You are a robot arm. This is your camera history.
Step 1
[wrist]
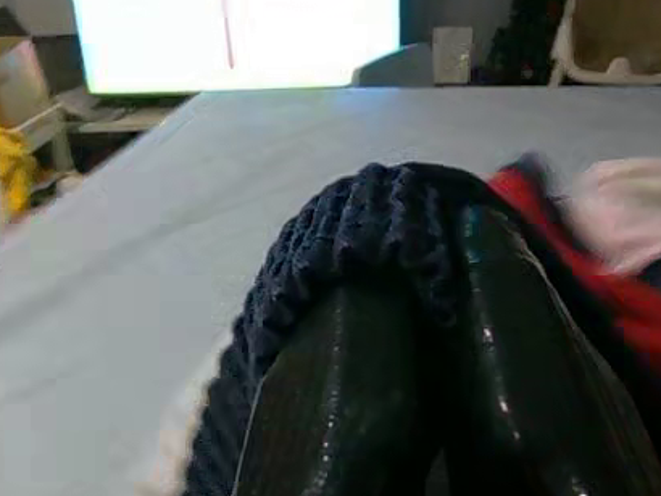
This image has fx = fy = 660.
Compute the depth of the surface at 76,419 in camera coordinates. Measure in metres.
0.281
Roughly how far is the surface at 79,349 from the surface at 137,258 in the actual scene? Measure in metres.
0.097
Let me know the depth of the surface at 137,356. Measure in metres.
0.319
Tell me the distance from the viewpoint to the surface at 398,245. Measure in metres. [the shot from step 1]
0.072
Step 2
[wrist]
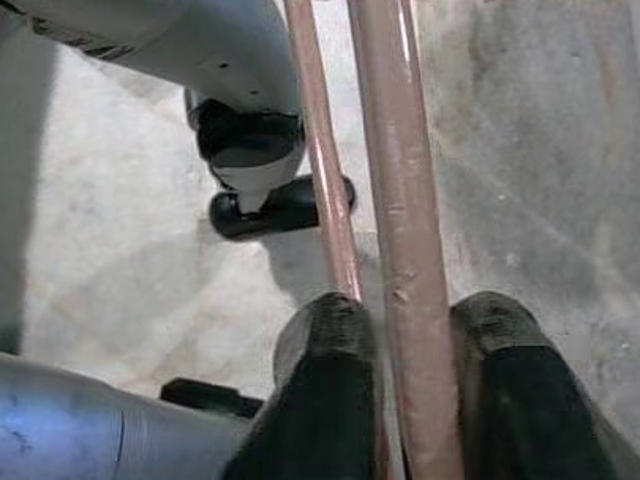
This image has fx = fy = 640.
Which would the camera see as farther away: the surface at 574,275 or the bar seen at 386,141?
surface at 574,275
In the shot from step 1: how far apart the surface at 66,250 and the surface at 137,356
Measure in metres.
0.145
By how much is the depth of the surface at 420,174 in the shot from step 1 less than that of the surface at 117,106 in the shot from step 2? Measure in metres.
0.823
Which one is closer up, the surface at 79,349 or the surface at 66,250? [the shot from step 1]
surface at 79,349
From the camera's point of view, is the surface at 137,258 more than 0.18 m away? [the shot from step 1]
yes
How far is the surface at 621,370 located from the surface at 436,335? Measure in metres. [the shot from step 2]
0.819
